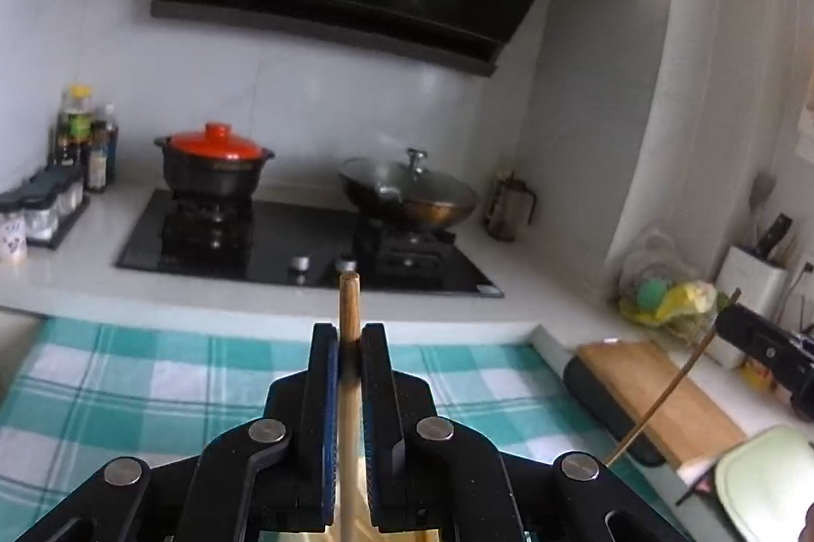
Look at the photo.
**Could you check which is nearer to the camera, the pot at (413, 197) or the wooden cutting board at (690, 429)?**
the wooden cutting board

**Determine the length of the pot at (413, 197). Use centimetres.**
29.9 centimetres

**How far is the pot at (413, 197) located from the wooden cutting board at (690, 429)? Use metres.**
0.665 metres

